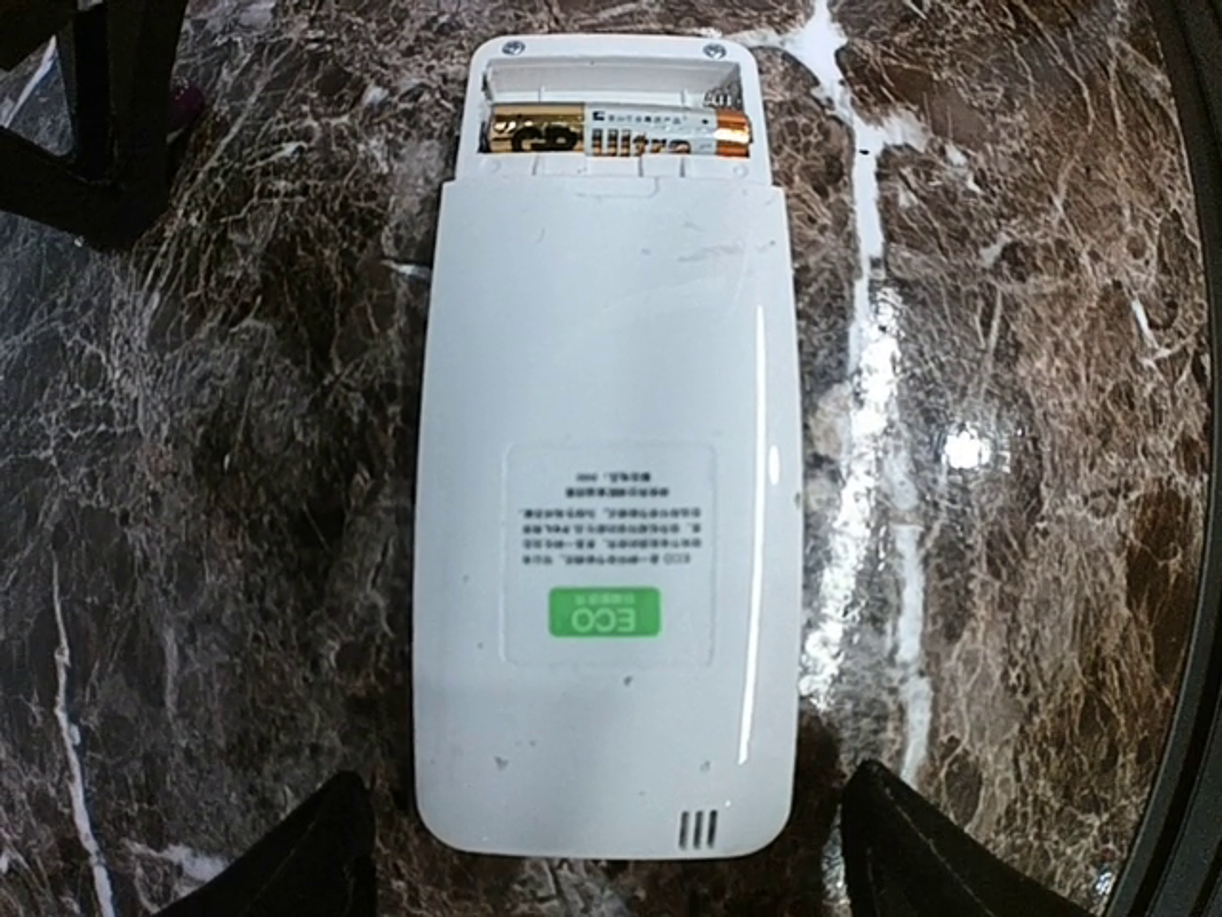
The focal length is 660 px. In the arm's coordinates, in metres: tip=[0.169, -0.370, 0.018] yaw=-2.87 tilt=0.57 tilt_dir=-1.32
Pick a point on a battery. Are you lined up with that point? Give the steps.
Battery: pixel (524, 125)
Where the gripper would land: (610, 808)
Error right in the image ~ -0.013 m
Error up in the image ~ 0.110 m
Image right, in the arm's axes = (cos(yaw), sin(yaw)) = (cos(-2.87), sin(-2.87)) = (-0.963, -0.268)
Image up, in the arm's axes = (-sin(yaw), cos(yaw)) = (0.268, -0.963)
Move = error right * image right + error up * image up = -0.013 * (-0.963, -0.268) + 0.110 * (0.268, -0.963) = (0.042, -0.102) m
New position = tip + move = (0.169, -0.370) + (0.042, -0.102) = (0.211, -0.472) m
Length of the move = sqrt(0.042**2 + (-0.102)**2) = 0.110 m
Lined up (within 0.02 m)? 0.110 >= 0.02, so no
